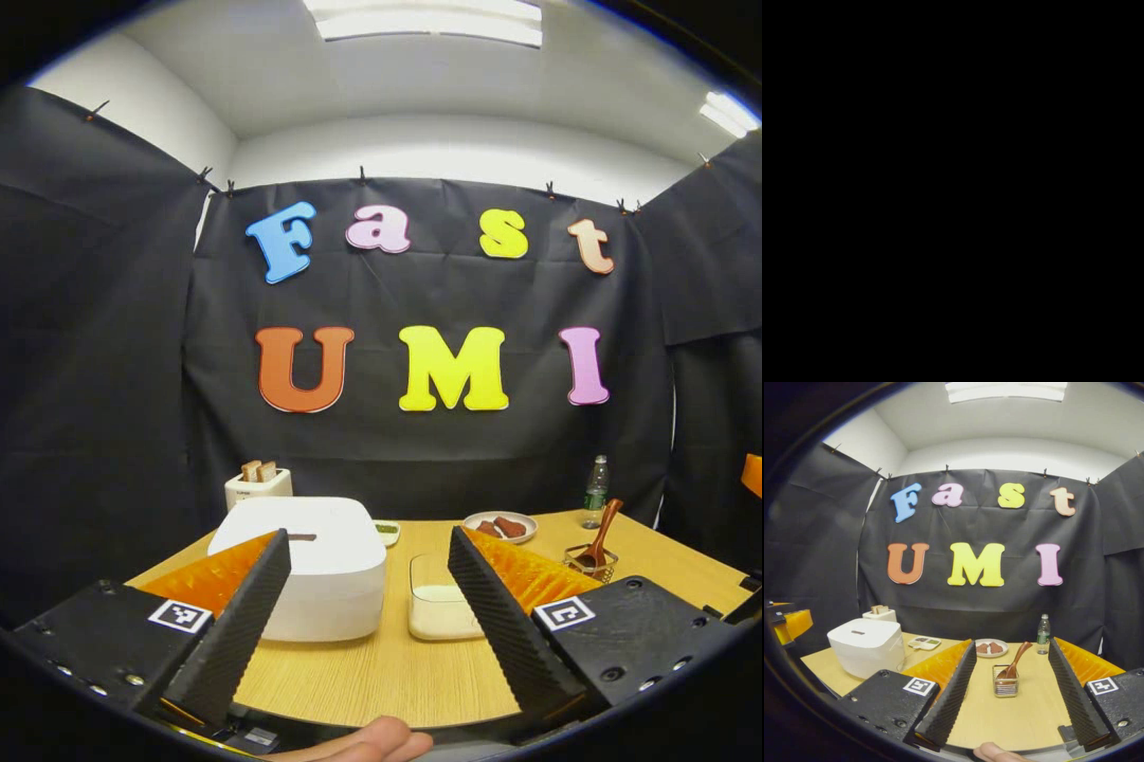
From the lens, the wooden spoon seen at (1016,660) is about 43.1 cm away.
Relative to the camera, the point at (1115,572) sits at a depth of 68.4 cm.
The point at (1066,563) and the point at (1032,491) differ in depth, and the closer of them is the point at (1066,563).
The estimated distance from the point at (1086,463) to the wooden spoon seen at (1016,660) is 201.0 cm.
